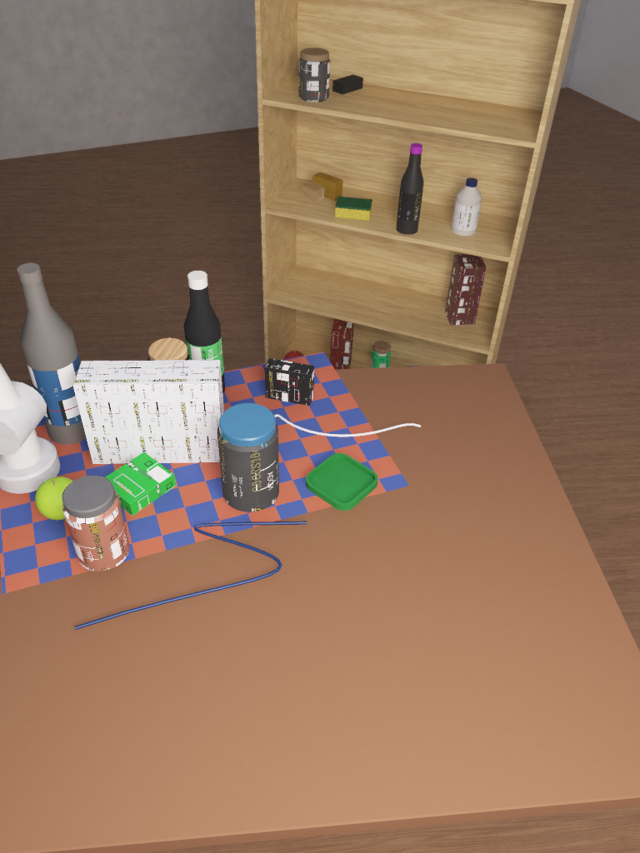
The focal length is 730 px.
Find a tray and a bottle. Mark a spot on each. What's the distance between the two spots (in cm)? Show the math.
Tray: at (342, 481), depth ≈ 113.3 cm
Bottle: at (51, 359), depth ≈ 107.1 cm
Difference in the image plane ≈ 46.9 cm
Depth difference = 113.3 - 107.1 = 6.2 cm
Straight-line distance = √(difference in the image plane² + depth difference²) = √(46.9² + 6.2²) = 47.3 cm
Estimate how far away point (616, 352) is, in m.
2.640
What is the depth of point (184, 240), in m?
3.184
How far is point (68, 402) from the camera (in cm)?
113.2
